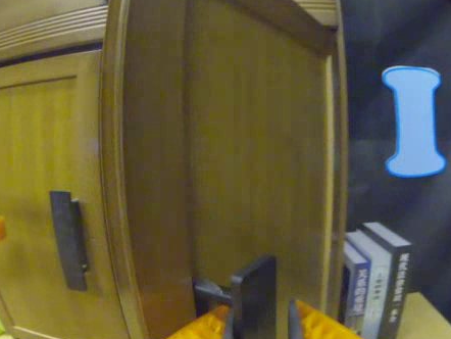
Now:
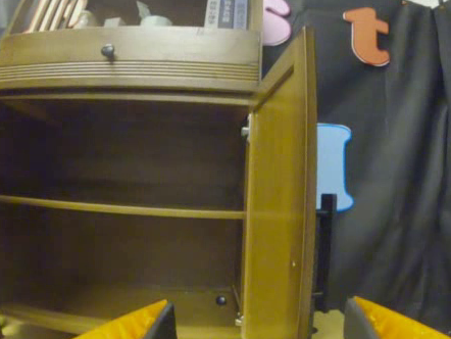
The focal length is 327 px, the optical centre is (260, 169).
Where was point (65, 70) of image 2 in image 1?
[53, 27]
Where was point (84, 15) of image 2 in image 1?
out of view
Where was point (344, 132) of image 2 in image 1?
[432, 77]
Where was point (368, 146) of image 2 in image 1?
out of view
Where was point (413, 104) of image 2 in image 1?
out of view
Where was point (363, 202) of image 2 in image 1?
out of view
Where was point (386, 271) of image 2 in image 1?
out of view
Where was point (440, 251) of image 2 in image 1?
out of view
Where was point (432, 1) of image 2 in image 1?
out of view
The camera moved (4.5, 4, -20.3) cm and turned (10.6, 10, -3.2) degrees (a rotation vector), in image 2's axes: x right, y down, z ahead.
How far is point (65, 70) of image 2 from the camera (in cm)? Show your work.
Same point in image 1: (53, 27)
Lens distortion: too large to triangulate
Estimated depth ≈ 53.5 cm
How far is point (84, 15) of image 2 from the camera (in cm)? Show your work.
Same point in image 1: out of view, so can't triangulate
Estimated depth ≈ 75.4 cm
